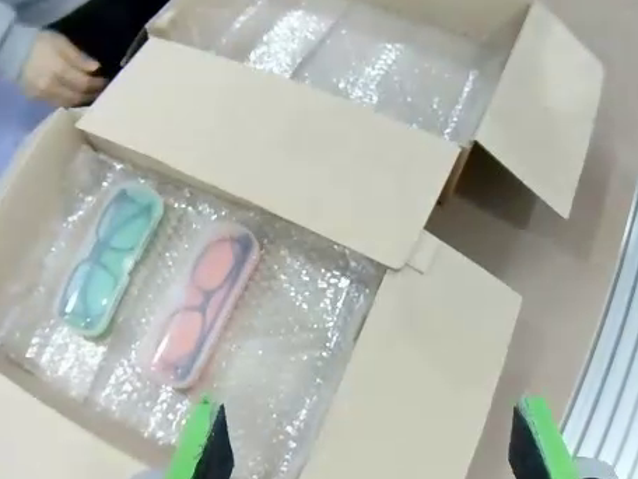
Could you estimate how far the pink case at pixel (204, 301) is from the camera? No need to be exact. Reply in plain English.
Approximately 471 mm.
What's the overall length of the pink case at pixel (204, 301)? No need to be exact. Reply in plain English.
Somewhere around 162 mm.
Estimate how far from the lens the green case at pixel (109, 261) is. No need to be exact. Reply in plain English.
445 mm or so.
For the log: distance between the green case at pixel (109, 261) and the pink case at pixel (204, 301)? No need to be exact. Reply in plain English.
Estimated: 101 mm.
